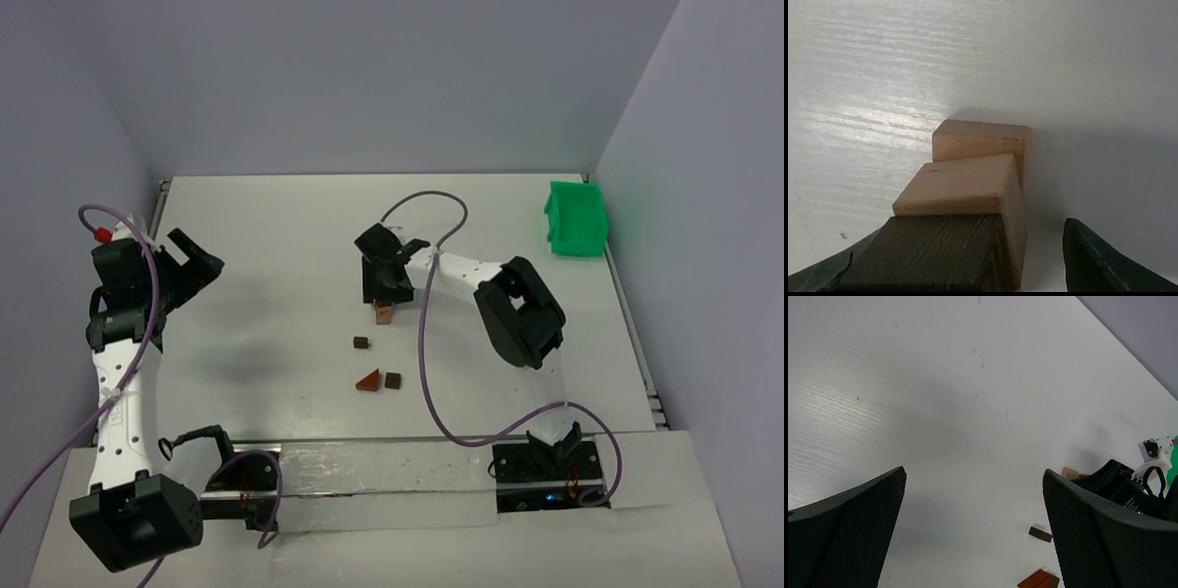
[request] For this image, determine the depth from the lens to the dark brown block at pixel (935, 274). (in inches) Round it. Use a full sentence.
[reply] The range from the camera to the dark brown block at pixel (935, 274) is 3 inches.
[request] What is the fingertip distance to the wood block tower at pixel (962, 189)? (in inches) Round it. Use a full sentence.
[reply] The gap between the jaw tips and the wood block tower at pixel (962, 189) is about 2 inches.
